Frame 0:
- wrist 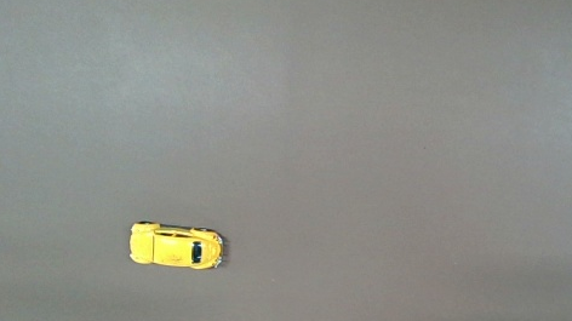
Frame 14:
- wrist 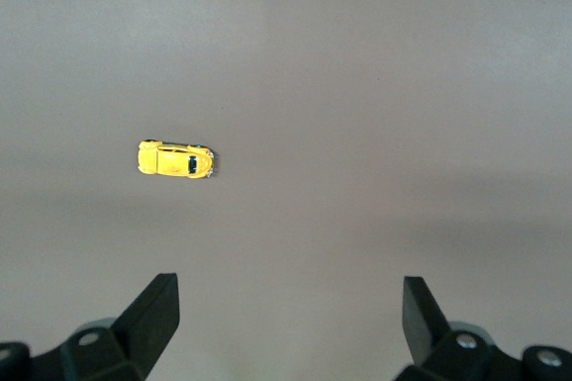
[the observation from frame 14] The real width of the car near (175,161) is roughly 0.046 m.
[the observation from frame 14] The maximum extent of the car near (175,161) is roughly 0.107 m.
